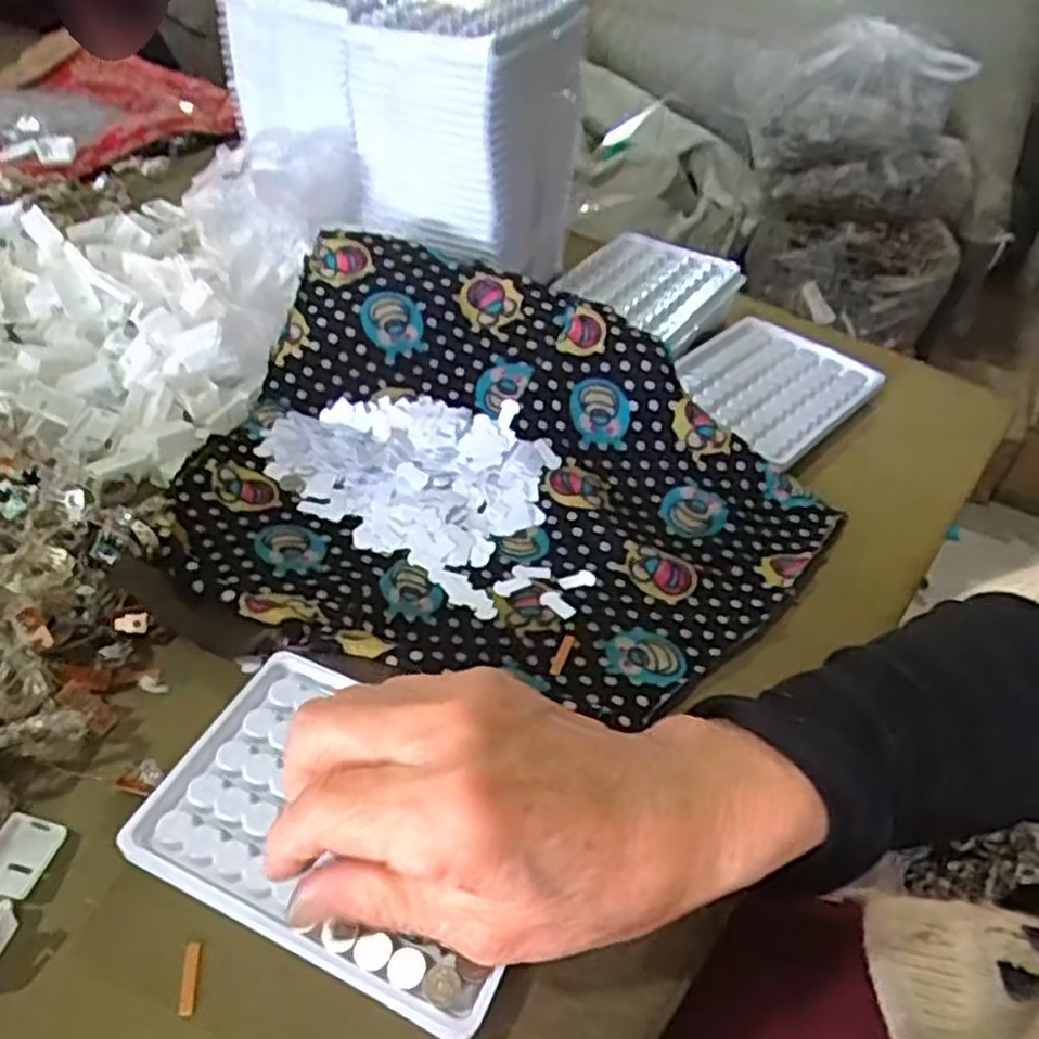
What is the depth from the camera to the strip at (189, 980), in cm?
26.4
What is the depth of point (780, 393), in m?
0.50
